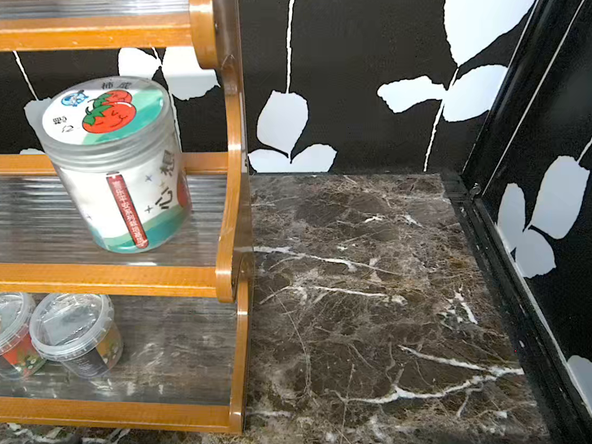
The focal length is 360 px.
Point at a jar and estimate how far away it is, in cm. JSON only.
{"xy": [107, 130], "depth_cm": 21.4}
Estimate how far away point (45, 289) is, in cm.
25.1
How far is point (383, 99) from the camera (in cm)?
51.0
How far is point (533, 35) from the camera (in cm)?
43.2
